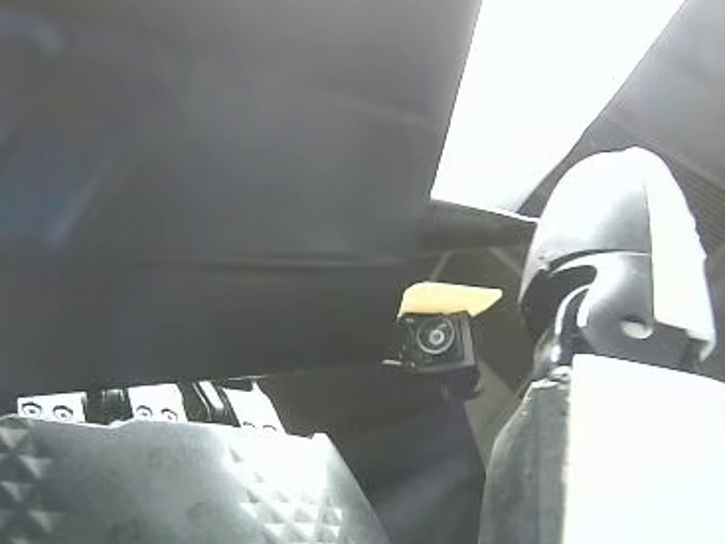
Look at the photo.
- How far does the camera sit from the spot at x=380, y=455? Round it.
- 0.84 m
- I want to know how far the spot at x=650, y=123 is from the camera. Round it.
- 2.36 m
- distance from camera to the spot at x=488, y=93? Round it.
- 0.60 m
- From where this photo was taken, how far away is the spot at x=392, y=382? Round it.
- 0.89 m
